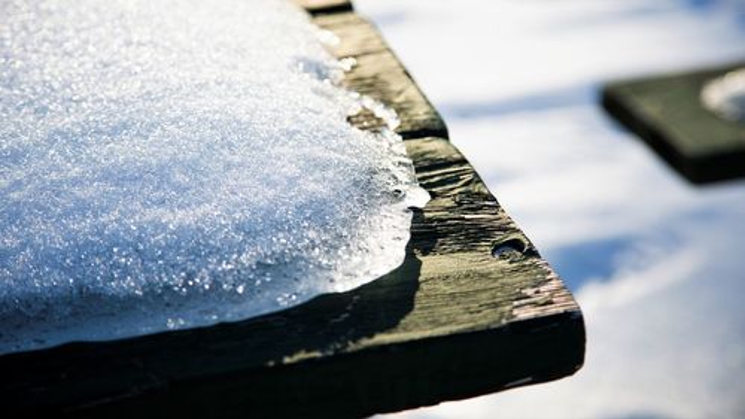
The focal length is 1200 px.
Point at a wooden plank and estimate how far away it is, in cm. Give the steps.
Location: (382, 78)
Edges: (331, 15), (443, 137)
Size in pixels = sqrt((443 - 331)**2 + (137 - 15)**2) = 166 px
True size ~ 10.0 cm
Depth = focal length * true size / size in pixels = 1200 * 10.0 / 166 = 72.3 cm
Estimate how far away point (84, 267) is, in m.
0.554
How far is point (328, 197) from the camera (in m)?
0.590
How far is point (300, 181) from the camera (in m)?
0.596
